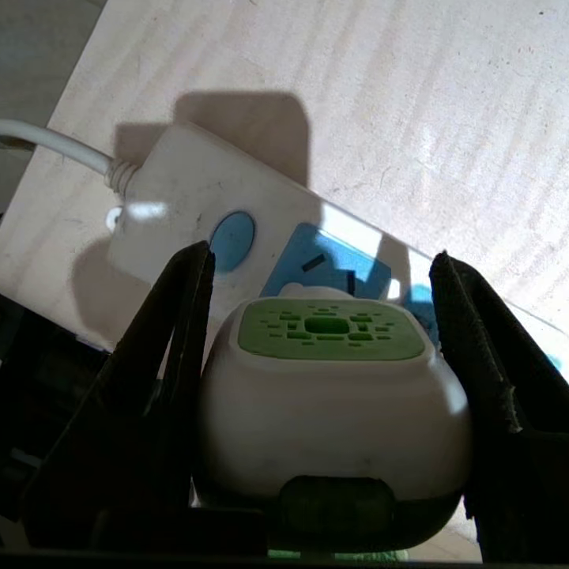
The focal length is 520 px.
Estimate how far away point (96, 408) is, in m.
0.07
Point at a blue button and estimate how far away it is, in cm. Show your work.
Location: (233, 235)
Edges: (214, 232), (248, 251)
Span in the image = √((248 − 214)² + (251 − 232)²) = 39 px
True span ≈ 1.3 cm
Distance = focal length × true span / span in the image = 520 × 1.3 / 39 = 17.3 cm
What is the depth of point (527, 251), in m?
0.20
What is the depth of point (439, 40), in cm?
18.4
